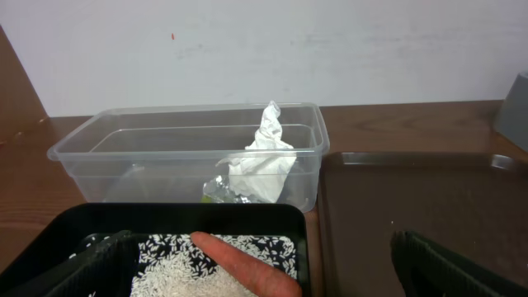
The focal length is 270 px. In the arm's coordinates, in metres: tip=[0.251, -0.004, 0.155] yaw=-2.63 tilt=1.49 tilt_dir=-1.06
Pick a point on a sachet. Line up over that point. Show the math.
Sachet: at (216, 191)
Spot straight below the gripper: below the picture
Error right in the picture ~ -0.061 m
Error up in the picture ~ 0.181 m
Picture right, in the arm's axes = (cos(yaw), sin(yaw)) = (cos(-2.63), sin(-2.63)) = (-0.872, -0.490)
Picture up, in the arm's axes = (-sin(yaw), cos(yaw)) = (0.490, -0.872)
Move = error right * picture right + error up * picture up = -0.061 * (-0.872, -0.490) + 0.181 * (0.490, -0.872) = (0.142, -0.128) m
New position = tip + move = (0.251, -0.004) + (0.142, -0.128) = (0.393, -0.132) m
Length of the move = sqrt(0.142**2 + (-0.128)**2) = 0.191 m
Already lined up (within 0.02 m)? 0.191 >= 0.02, so no
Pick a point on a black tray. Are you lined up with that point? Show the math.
Black tray: at (57, 239)
Spot straight below the gripper: below the picture
Error right in the picture ~ -0.227 m
Error up in the picture ~ 0.130 m
Picture right, in the arm's axes = (cos(yaw), sin(yaw)) = (cos(-2.63), sin(-2.63)) = (-0.872, -0.490)
Picture up, in the arm's axes = (-sin(yaw), cos(yaw)) = (0.490, -0.872)
Move = error right * picture right + error up * picture up = -0.227 * (-0.872, -0.490) + 0.130 * (0.490, -0.872) = (0.262, -0.002) m
New position = tip + move = (0.251, -0.004) + (0.262, -0.002) = (0.513, -0.006) m
Length of the move = sqrt(0.262**2 + (-0.002)**2) = 0.262 m
Lined up (within 0.02 m)? 0.262 >= 0.02, so no
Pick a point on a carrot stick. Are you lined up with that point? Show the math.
Carrot stick: at (247, 264)
Spot straight below the gripper: below the picture
Error right in the picture ~ -0.021 m
Error up in the picture ~ 0.093 m
Picture right, in the arm's axes = (cos(yaw), sin(yaw)) = (cos(-2.63), sin(-2.63)) = (-0.872, -0.490)
Picture up, in the arm's axes = (-sin(yaw), cos(yaw)) = (0.490, -0.872)
Move = error right * picture right + error up * picture up = -0.021 * (-0.872, -0.490) + 0.093 * (0.490, -0.872) = (0.064, -0.071) m
New position = tip + move = (0.251, -0.004) + (0.064, -0.071) = (0.315, -0.075) m
Length of the move = sqrt(0.064**2 + (-0.071)**2) = 0.096 m
Lined up (within 0.02 m)? 0.096 >= 0.02, so no
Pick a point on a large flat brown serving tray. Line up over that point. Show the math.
Large flat brown serving tray: at (412, 205)
Spot straight below the gripper: below the picture
Error right in the picture ~ 0.180 m
Error up in the picture ~ 0.186 m
Picture right, in the arm's axes = (cos(yaw), sin(yaw)) = (cos(-2.63), sin(-2.63)) = (-0.872, -0.490)
Picture up, in the arm's axes = (-sin(yaw), cos(yaw)) = (0.490, -0.872)
Move = error right * picture right + error up * picture up = 0.180 * (-0.872, -0.490) + 0.186 * (0.490, -0.872) = (-0.066, -0.250) m
New position = tip + move = (0.251, -0.004) + (-0.066, -0.250) = (0.185, -0.254) m
Length of the move = sqrt((-0.066)**2 + (-0.250)**2) = 0.259 m
Already lined up (within 0.02 m)? 0.259 >= 0.02, so no
